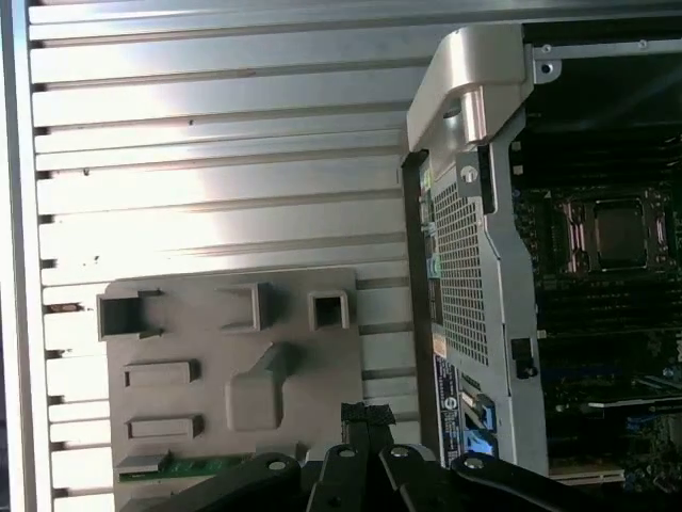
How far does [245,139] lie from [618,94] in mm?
291

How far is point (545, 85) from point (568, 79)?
0.151 feet

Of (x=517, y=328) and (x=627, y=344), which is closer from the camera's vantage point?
(x=517, y=328)

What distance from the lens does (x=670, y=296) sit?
14.12 inches

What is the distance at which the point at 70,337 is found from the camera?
1.205 ft

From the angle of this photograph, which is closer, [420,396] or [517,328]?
[517,328]

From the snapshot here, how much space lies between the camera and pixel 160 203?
1.225 feet

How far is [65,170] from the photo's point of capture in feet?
1.235

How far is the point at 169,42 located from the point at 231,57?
5.8cm

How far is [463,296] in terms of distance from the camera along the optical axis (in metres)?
0.269

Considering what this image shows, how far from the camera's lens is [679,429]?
1.150 feet

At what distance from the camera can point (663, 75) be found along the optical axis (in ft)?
0.864

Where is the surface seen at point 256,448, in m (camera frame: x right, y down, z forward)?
(-0.070, 0.158, 0.356)

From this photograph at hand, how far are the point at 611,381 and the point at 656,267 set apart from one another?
4.47 inches

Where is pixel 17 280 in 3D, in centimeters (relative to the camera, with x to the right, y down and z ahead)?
(-28.4, 1.6, 36.9)

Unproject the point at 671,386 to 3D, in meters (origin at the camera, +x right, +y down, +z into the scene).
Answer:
(0.240, 0.090, 0.302)

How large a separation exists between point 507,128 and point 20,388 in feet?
1.424

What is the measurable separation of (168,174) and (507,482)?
1.188ft

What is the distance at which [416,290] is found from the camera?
1.173 ft

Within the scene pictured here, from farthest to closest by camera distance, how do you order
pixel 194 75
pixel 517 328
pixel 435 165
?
pixel 194 75 > pixel 435 165 > pixel 517 328

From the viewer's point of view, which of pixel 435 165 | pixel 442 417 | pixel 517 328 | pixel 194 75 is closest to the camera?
pixel 517 328

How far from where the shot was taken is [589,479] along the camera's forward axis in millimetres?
339

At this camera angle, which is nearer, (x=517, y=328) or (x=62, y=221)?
(x=517, y=328)
